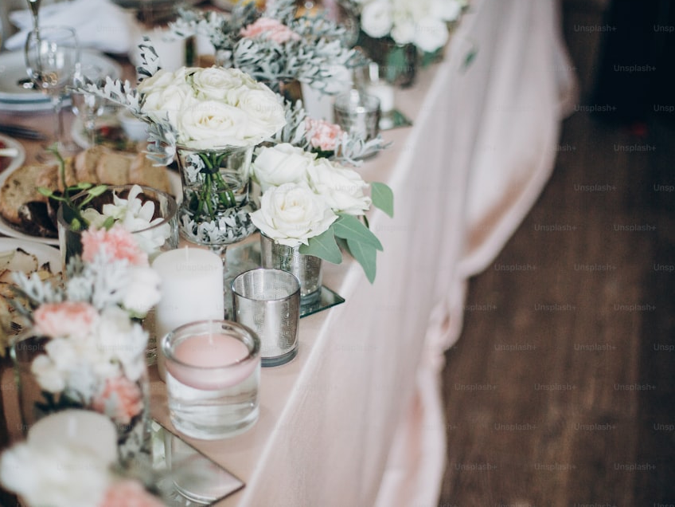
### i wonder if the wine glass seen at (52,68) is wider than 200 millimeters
No.

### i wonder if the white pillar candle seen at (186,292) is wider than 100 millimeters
No.

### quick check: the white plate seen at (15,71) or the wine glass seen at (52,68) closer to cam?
The wine glass.

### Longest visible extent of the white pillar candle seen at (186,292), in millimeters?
133 millimeters.

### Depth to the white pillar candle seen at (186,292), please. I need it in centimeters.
111.8 centimeters.

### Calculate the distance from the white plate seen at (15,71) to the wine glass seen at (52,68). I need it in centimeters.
29.6 centimeters.

